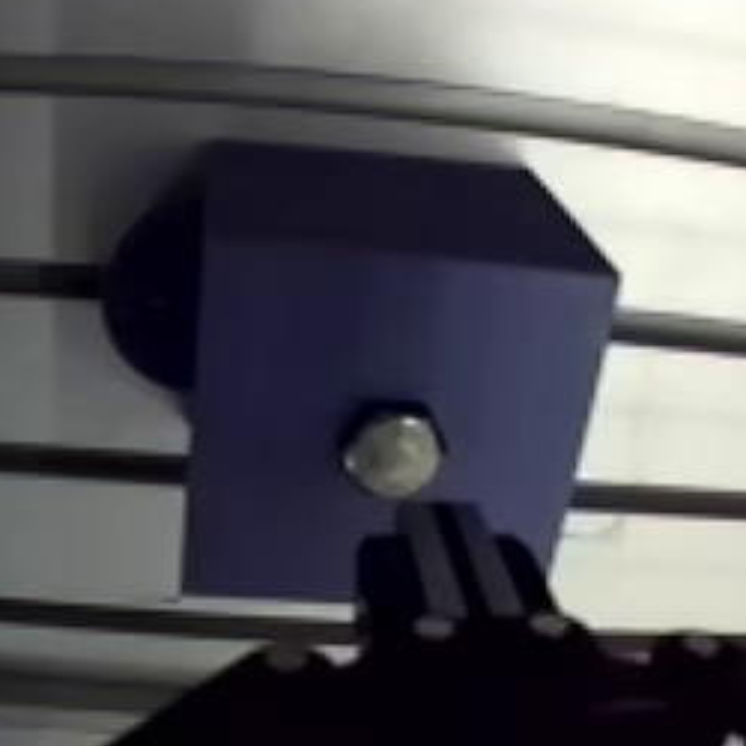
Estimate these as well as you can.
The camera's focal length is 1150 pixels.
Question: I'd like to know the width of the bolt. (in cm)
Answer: 1.6 centimeters

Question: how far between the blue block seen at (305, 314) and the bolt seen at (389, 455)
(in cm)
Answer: 3.0 centimeters

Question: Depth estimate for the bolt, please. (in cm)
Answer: 20.6 centimeters

